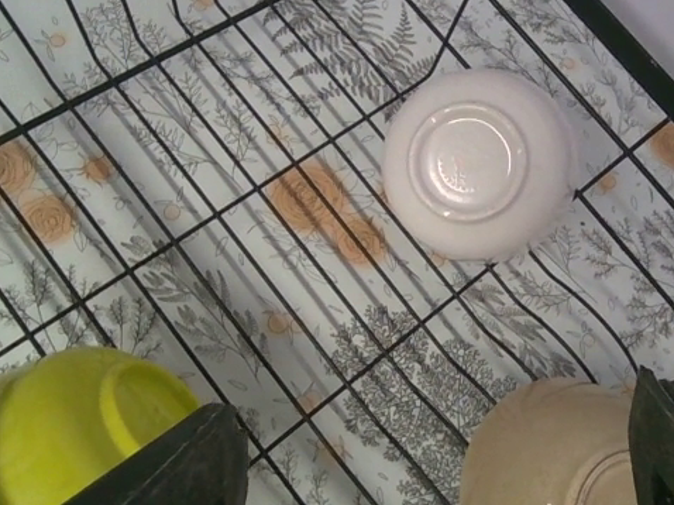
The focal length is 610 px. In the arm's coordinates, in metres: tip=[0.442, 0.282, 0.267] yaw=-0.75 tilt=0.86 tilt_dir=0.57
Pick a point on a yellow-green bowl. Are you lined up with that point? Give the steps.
Yellow-green bowl: at (57, 419)
Going straight down, the gripper lands at: (315, 452)
Gap right in the image ≈ -0.095 m
Gap up in the image ≈ 0.008 m
Image right, in the arm's axes = (cos(yaw), sin(yaw)) = (cos(-0.75), sin(-0.75)) = (0.732, -0.682)
Image up, in the arm's axes = (-sin(yaw), cos(yaw)) = (0.682, 0.732)
Move = gap right × image right + gap up × image up = -0.095 × (0.732, -0.682) + 0.008 × (0.682, 0.732) = (-0.064, 0.071) m
Goal = tip + move = (0.442, 0.282) + (-0.064, 0.071) = (0.378, 0.353) m
Distance to move = √((-0.064)² + 0.071²) = 0.096 m
Lined up (within 0.02 m)? 0.096 ≥ 0.02, so no
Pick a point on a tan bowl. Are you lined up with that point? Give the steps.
Tan bowl: at (546, 469)
Going straight down, the gripper lands at: (315, 452)
Gap right in the image ≈ 0.093 m
Gap up in the image ≈ -0.008 m
Image right, in the arm's axes = (cos(yaw), sin(yaw)) = (cos(-0.75), sin(-0.75)) = (0.732, -0.682)
Image up, in the arm's axes = (-sin(yaw), cos(yaw)) = (0.682, 0.732)
Move = gap right × image right + gap up × image up = 0.093 × (0.732, -0.682) + (-0.008) × (0.682, 0.732) = (0.063, -0.069) m
Goal = tip + move = (0.442, 0.282) + (0.063, -0.069) = (0.505, 0.213) m
Distance to move = √(0.063² + (-0.069)²) = 0.093 m
Lined up (within 0.02 m)? 0.093 ≥ 0.02, so no
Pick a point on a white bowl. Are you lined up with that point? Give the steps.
White bowl: at (480, 161)
Going straight down, the gripper lands at: (315, 452)
Gap right in the image ≈ 0.066 m
Gap up in the image ≈ 0.135 m
Image right, in the arm's axes = (cos(yaw), sin(yaw)) = (cos(-0.75), sin(-0.75)) = (0.732, -0.682)
Image up, in the arm's axes = (-sin(yaw), cos(yaw)) = (0.682, 0.732)
Move = gap right × image right + gap up × image up = 0.066 × (0.732, -0.682) + 0.135 × (0.682, 0.732) = (0.140, 0.054) m
Goal = tip + move = (0.442, 0.282) + (0.140, 0.054) = (0.582, 0.336) m
Distance to move = √(0.140² + 0.054²) = 0.150 m
Lined up (within 0.02 m)? 0.150 ≥ 0.02, so no
